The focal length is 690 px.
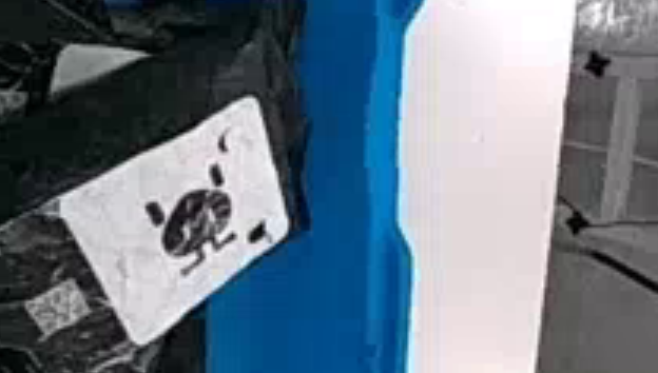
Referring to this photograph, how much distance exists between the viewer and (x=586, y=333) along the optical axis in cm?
189.9

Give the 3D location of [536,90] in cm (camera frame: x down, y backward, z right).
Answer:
(-5.6, -39.8, 12.1)

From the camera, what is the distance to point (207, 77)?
202 mm

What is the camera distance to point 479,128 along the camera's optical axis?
37.7 cm

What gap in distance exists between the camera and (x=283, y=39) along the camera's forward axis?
23.3 cm

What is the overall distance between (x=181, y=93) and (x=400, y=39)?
8.4 cm

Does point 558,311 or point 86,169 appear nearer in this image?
point 86,169

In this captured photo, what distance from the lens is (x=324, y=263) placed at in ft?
0.901

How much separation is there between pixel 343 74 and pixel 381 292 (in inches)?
3.26

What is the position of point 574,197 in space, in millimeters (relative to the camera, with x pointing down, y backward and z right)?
(28, -1704, 621)

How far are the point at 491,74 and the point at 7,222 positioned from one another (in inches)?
10.74

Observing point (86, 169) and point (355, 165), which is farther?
point (355, 165)

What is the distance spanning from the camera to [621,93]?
3.631ft

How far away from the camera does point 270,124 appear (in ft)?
0.711

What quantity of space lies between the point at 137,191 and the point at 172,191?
11 mm

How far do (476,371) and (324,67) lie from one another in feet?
0.804

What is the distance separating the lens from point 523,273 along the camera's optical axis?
0.423 metres

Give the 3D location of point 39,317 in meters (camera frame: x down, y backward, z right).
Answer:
(0.034, -0.180, -0.075)

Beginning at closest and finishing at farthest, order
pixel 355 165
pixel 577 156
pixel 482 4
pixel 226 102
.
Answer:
1. pixel 226 102
2. pixel 355 165
3. pixel 482 4
4. pixel 577 156

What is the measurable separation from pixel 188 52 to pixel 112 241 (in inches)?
2.38

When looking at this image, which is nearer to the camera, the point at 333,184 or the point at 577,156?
the point at 333,184

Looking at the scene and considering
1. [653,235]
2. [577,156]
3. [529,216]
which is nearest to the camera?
[529,216]

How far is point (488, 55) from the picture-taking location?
14.58 inches
